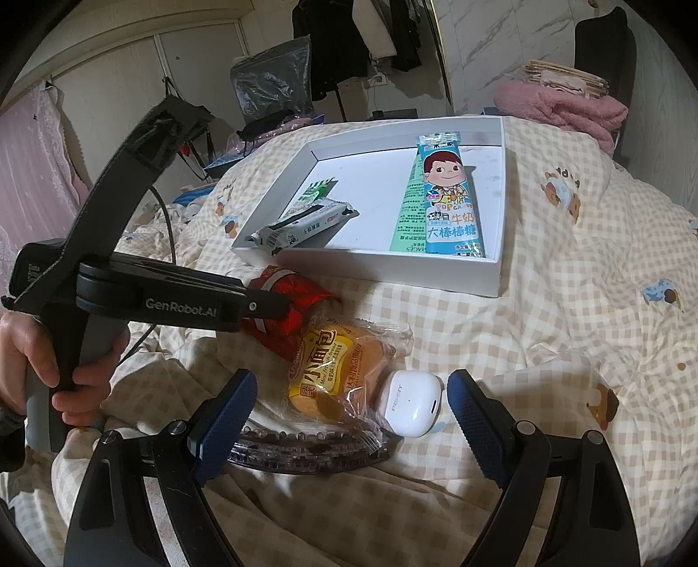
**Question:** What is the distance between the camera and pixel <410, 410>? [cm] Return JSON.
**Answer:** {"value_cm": 14.5}

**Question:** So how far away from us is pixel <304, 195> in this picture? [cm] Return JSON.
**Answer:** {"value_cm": 31.4}

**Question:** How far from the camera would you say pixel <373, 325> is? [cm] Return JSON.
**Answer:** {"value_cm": 18.3}

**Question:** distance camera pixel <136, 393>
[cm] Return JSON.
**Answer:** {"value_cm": 14.3}

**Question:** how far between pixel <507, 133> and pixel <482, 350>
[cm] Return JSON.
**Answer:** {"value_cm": 28.2}

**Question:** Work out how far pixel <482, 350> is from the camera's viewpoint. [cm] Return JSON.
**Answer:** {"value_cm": 15.3}

